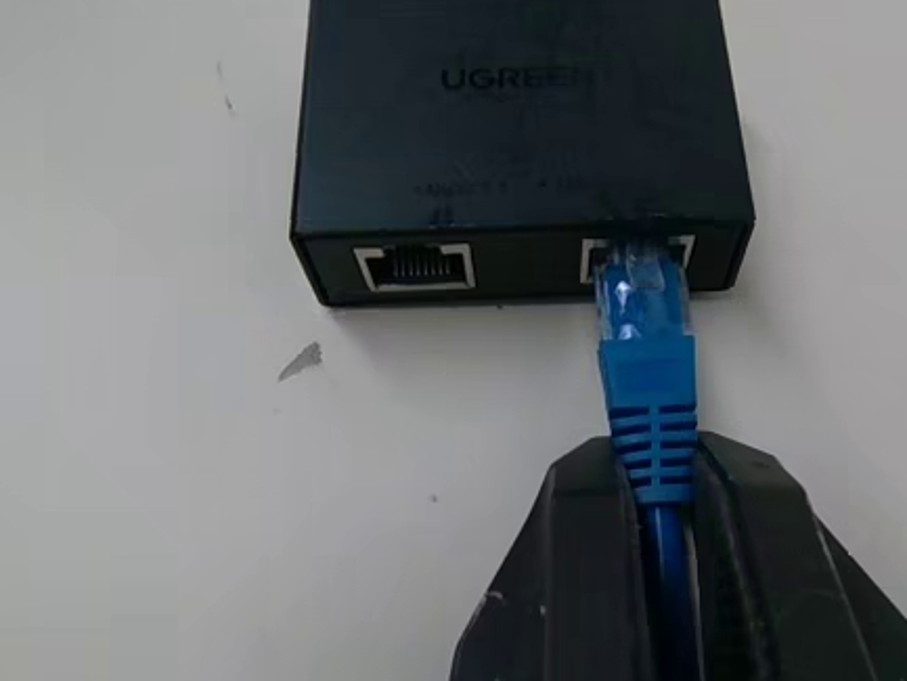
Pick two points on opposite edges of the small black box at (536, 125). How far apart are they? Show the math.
True size ≈ 5.6 cm
Opposite edges: (301, 134), (738, 118)
Apparent size = √((738 - 301)² + (134 - 118)²) = 437 px
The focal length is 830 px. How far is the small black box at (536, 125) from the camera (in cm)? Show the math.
Distance from the camera = focal length × true size / apparent size = 830 × 5.6 / 437 = 10.6 cm
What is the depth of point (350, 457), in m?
0.111
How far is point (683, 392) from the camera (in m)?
0.092
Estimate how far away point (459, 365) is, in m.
0.117
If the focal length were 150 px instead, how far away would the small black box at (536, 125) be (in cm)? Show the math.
Distance from the camera = focal length × true size / apparent size = 150 × 5.6 / 437 = 1.9 cm
